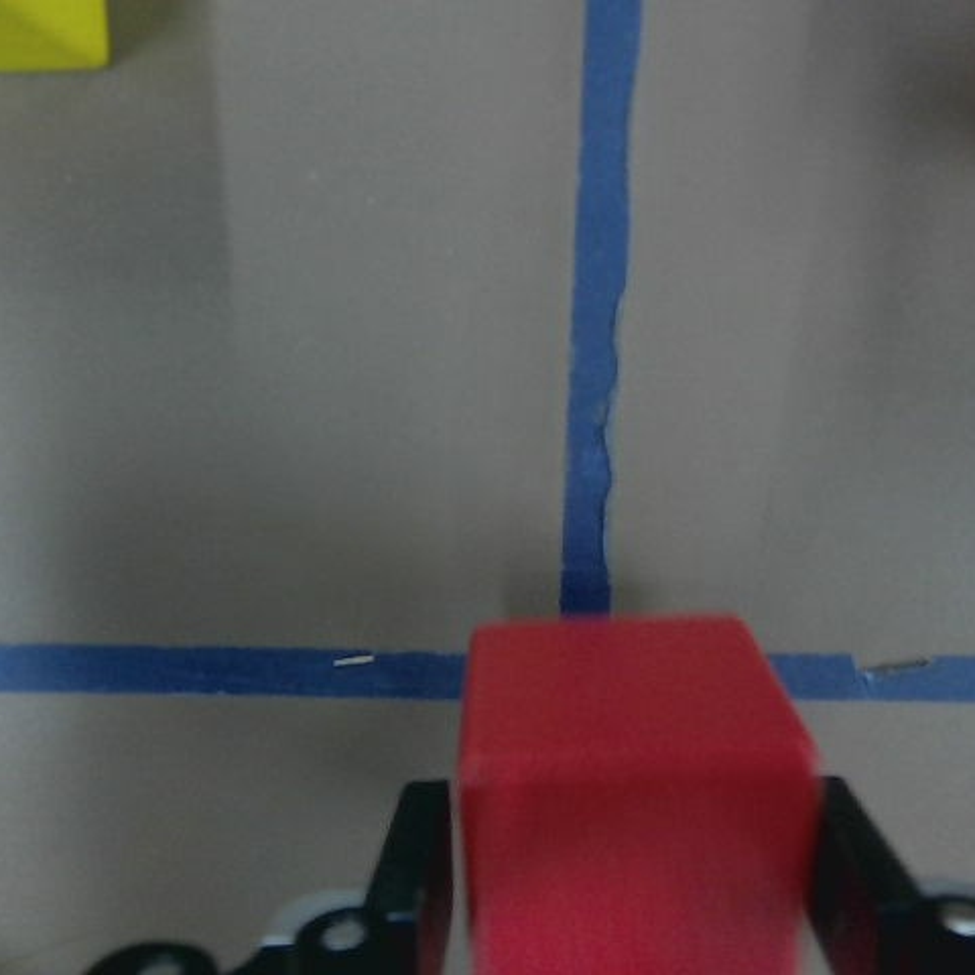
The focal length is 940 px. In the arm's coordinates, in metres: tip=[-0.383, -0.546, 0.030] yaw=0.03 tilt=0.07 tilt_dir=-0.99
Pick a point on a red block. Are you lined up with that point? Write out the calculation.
Red block: at (638, 776)
Where the gripper would land: (620, 828)
Error right in the image ~ -0.001 m
Error up in the image ~ 0.025 m
Image right, in the arm's axes = (cos(yaw), sin(yaw)) = (cos(0.03), sin(0.03)) = (1.000, 0.030)
Image up, in the arm's axes = (-sin(yaw), cos(yaw)) = (-0.030, 1.000)
Move = error right * image right + error up * image up = -0.001 * (1.000, 0.030) + 0.025 * (-0.030, 1.000) = (-0.002, 0.025) m
Goal = tip + move = (-0.383, -0.546) + (-0.002, 0.025) = (-0.385, -0.521) m
Distance to move = sqrt((-0.002)**2 + 0.025**2) = 0.025 m
Lined up (within 0.02 m)? 0.025 >= 0.02, so no
